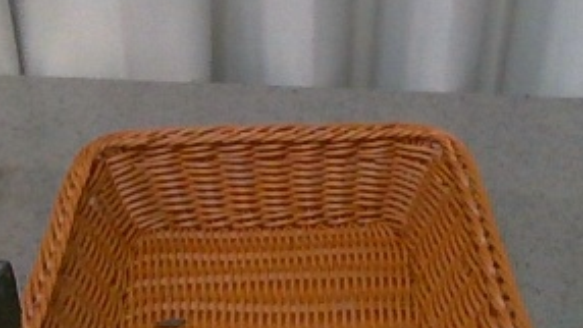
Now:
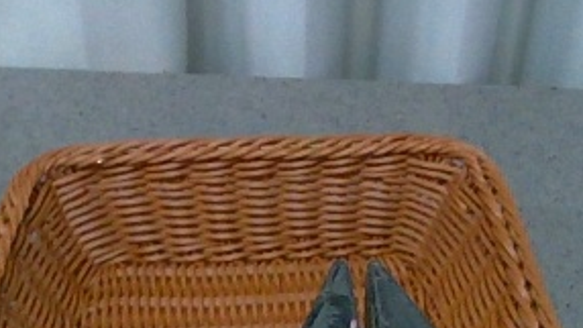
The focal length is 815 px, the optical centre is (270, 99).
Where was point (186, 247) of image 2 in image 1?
[213, 215]
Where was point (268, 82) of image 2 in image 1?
[281, 90]
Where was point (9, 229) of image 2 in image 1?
[75, 192]
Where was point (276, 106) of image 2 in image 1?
[287, 109]
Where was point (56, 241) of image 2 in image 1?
[109, 207]
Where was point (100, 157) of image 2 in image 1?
[145, 140]
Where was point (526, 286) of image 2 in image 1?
[485, 234]
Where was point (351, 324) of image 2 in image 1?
on the gripper
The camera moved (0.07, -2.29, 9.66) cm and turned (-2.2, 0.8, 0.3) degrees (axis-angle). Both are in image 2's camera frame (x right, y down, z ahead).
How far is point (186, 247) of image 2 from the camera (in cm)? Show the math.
Match in image 1: (213, 215)
Lens distortion: small
Corrected for the turn = (213, 215) rotated by (2.2, -0.8, -0.3) degrees = (202, 184)
Disparity in y = 184 - 247 = -63 px
Pixels from centre = 184 - 99 = 85 px
Depth = (focal length * move down - pixels from centre * move ahead) / disparity = (815 * (-2.29) - 85 * 9.66) / (-63) = (-1866.35 - 821.1) / (-63) = -2687.45 / (-63) = 42.7 cm
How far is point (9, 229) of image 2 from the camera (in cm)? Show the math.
Match in image 1: (75, 192)
Lens distortion: small
Corrected for the turn = (75, 192) rotated by (2.2, -0.8, -0.3) degrees = (64, 162)
Disparity in y = 162 - 229 = -67 px
Pixels from centre = 162 - 99 = 63 px
Depth = (focal length * move down - pixels from centre * move ahead) / disparity = (815 * (-2.29) - 63 * 9.66) / (-67) = (-1866.35 - 608.58) / (-67) = -2474.93 / (-67) = 36.9 cm
